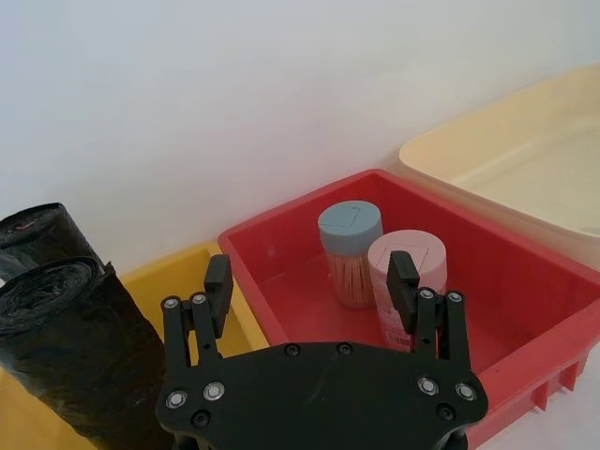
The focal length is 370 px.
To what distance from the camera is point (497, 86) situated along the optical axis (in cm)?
46.2

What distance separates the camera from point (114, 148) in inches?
11.28

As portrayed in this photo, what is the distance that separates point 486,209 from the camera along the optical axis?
28.5 cm

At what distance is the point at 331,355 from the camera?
11.2 centimetres

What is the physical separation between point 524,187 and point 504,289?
0.213 meters

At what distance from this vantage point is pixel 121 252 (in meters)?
0.314

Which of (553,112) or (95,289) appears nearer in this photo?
(95,289)

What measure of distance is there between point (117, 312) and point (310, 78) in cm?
27.3

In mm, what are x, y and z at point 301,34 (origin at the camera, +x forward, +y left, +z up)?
(329, -2, 172)

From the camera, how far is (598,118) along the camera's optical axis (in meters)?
0.498

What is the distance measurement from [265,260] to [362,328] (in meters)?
0.116

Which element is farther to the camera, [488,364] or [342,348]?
[488,364]

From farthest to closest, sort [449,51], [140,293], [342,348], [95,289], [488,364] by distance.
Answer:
[449,51], [140,293], [488,364], [95,289], [342,348]

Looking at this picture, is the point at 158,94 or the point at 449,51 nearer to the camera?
the point at 158,94

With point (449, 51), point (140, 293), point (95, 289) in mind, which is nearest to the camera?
point (95, 289)

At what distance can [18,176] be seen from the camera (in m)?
0.263

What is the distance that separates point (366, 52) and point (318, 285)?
0.771ft

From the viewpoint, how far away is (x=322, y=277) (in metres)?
0.367

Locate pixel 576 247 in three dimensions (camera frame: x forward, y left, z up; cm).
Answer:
(23.2, -17.6, -1.3)

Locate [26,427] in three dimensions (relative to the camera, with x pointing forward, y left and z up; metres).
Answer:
(0.250, 0.186, -0.138)

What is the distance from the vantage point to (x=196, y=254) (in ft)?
1.082

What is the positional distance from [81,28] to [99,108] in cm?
5.3

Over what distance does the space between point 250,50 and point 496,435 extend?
1.083 feet
